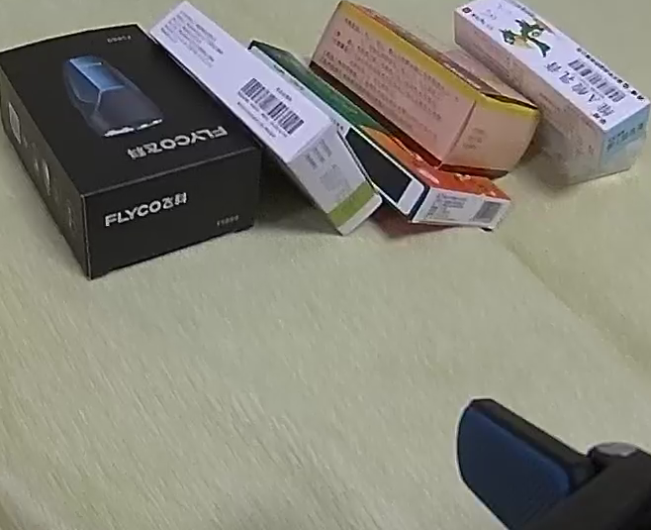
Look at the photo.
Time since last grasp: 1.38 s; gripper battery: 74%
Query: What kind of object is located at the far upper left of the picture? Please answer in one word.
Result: Box
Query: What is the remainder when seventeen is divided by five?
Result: The remainder is two.
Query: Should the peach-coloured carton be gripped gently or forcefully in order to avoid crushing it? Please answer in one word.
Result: Gently
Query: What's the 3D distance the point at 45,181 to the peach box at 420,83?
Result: 18.3 cm
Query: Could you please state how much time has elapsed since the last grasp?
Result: The time elapsed since the last grasp is 1.38 s.
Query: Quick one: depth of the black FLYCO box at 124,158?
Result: 27.5 cm
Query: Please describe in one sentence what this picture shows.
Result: Several packaging boxes of different colours lie on a pale yellowish-green fabric surface, with part of a dark gripper visible in the lower right corner.
